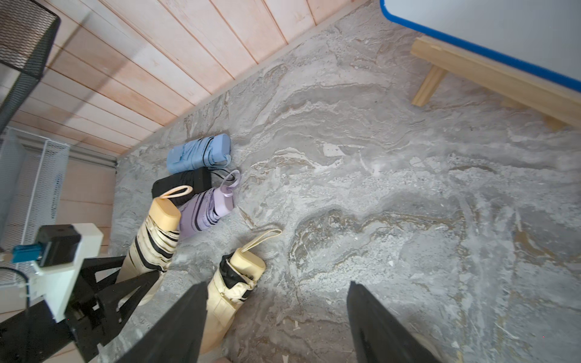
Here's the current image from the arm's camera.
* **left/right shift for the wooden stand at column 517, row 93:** Right by 0.200 m.
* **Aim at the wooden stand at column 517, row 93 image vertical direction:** Up.
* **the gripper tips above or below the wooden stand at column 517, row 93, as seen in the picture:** Below.
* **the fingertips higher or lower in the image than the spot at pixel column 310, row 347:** Higher.
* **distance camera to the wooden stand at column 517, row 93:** 0.171 m.
